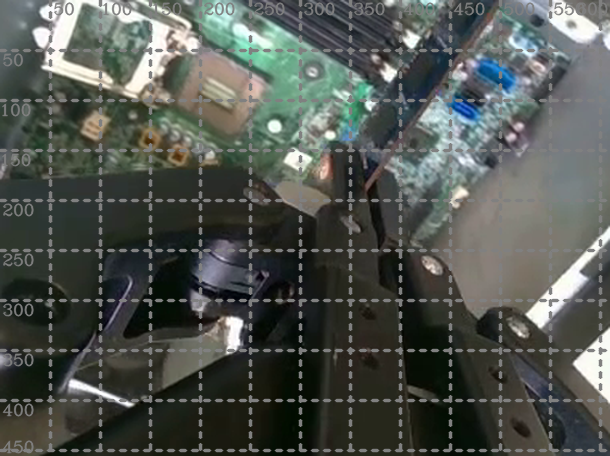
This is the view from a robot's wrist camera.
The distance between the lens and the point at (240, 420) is 7.4 centimeters.
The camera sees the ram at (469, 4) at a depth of 14.0 centimeters.
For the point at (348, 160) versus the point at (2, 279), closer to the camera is the point at (2, 279).
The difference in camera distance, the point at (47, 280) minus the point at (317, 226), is -4.4 centimeters.
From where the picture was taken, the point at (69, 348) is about 6.8 centimeters away.
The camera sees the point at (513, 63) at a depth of 33.8 centimeters.
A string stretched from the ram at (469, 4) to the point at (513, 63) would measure 21.6 centimeters.
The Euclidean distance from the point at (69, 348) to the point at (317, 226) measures 5.8 centimeters.
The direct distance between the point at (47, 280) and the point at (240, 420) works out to 2.7 centimeters.
